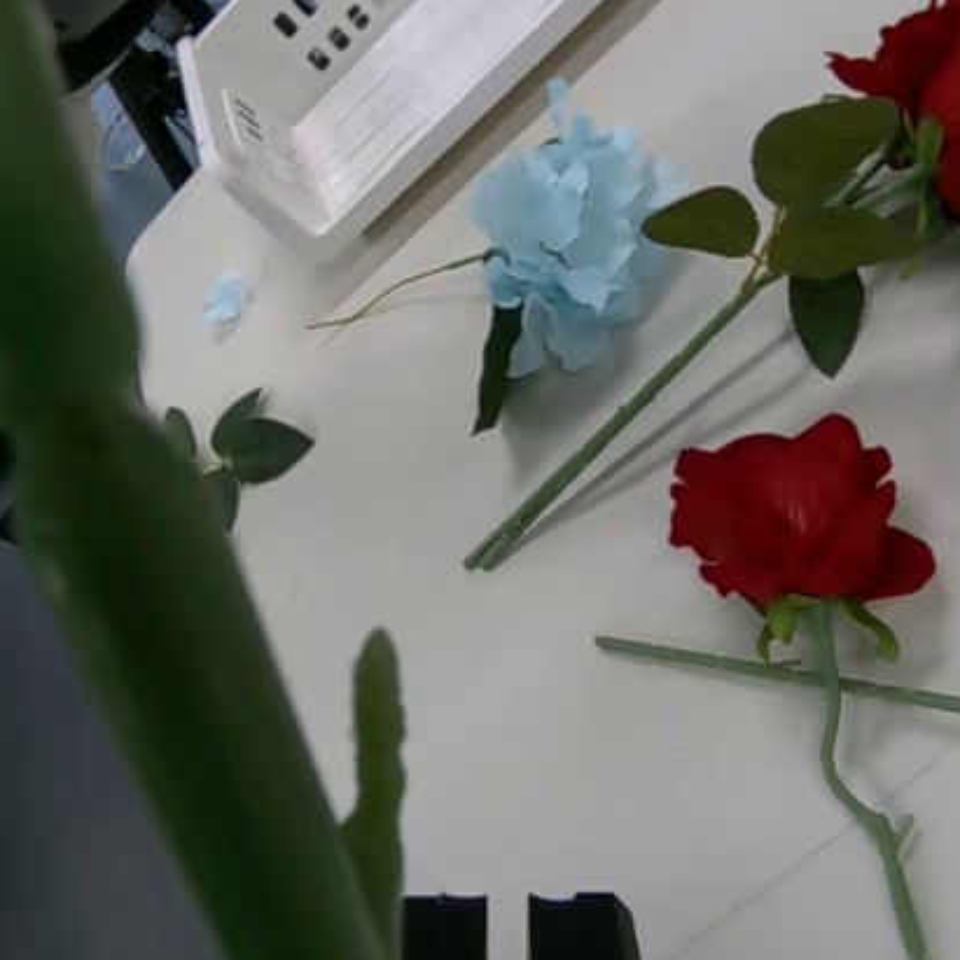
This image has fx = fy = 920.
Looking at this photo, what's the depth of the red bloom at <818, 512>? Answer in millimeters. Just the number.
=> 315
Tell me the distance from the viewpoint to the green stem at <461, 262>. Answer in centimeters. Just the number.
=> 60.0
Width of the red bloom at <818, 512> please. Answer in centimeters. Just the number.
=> 7.6
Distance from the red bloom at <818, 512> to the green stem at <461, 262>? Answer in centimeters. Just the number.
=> 34.8
